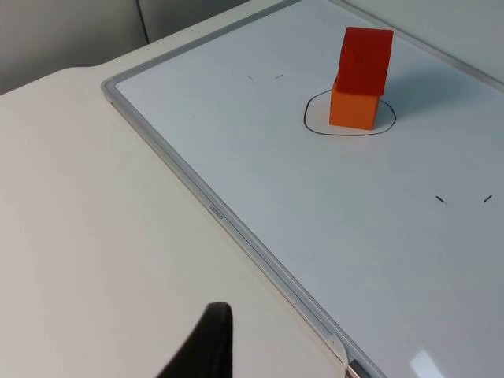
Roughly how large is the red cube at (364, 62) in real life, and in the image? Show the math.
Physical size ≈ 6.9 cm
Edges: (360, 95), (369, 28)
Size in the image = √((369 − 360)² + (95 − 28)²) = 68 px
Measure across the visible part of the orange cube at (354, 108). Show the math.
Physical size ≈ 5.1 cm
Edges: (331, 103), (376, 113)
Size in the image = √((376 − 331)² + (113 − 103)²) = 46 px
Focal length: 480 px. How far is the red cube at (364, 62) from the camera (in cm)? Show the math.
Depth = focal length × physical size / size in the image = 480 × 6.9 / 68 = 48.7 cm
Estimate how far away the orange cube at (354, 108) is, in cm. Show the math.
Depth = focal length × physical size / size in the image = 480 × 5.1 / 46 = 53.2 cm
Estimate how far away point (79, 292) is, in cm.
45.4
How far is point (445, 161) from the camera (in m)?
0.522
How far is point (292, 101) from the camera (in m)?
0.607
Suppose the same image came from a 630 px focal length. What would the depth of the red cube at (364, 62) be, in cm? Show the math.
Depth = focal length × physical size / size in the image = 630 × 6.9 / 68 = 63.9 cm
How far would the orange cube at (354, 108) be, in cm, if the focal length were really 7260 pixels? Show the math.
Depth = focal length × physical size / size in the image = 7260 × 5.1 / 46 = 804.9 cm
